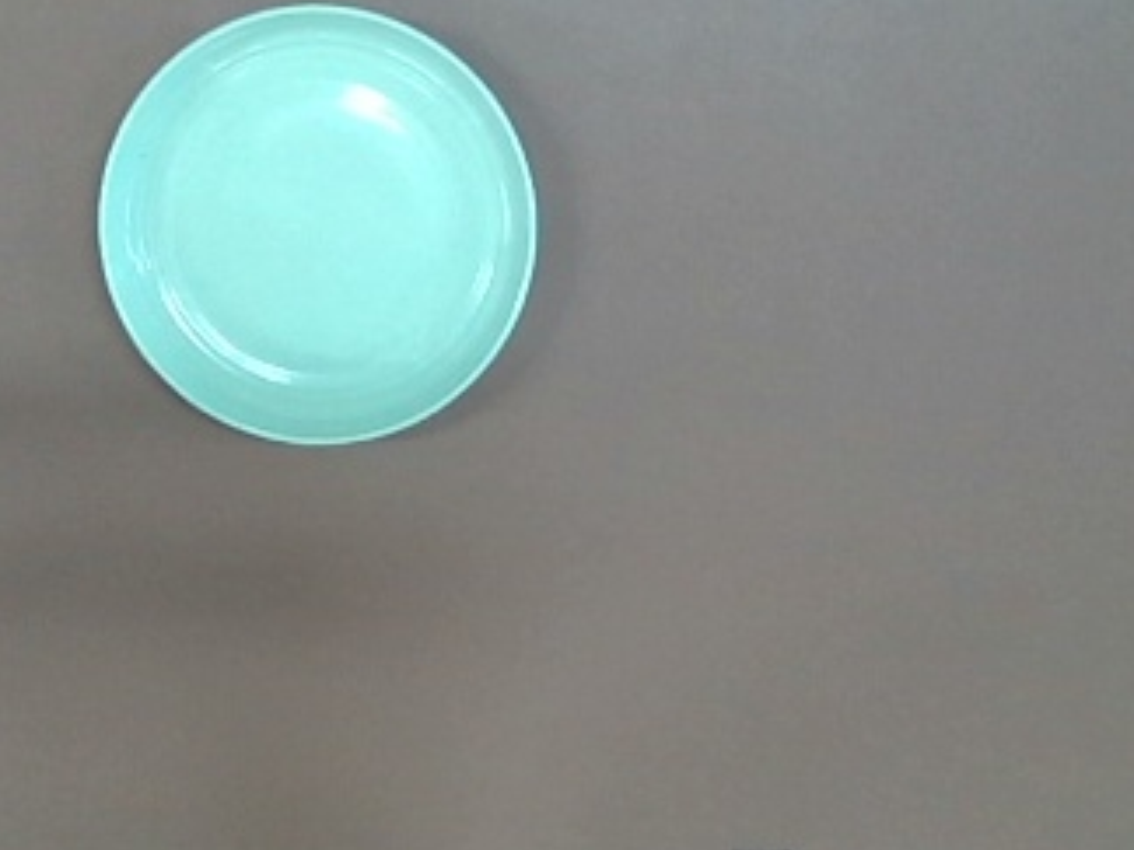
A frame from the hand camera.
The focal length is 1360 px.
the pale green plate how wide -> 19.8 centimeters
Estimate the distance between the camera and the pale green plate. -> 63.3 centimeters
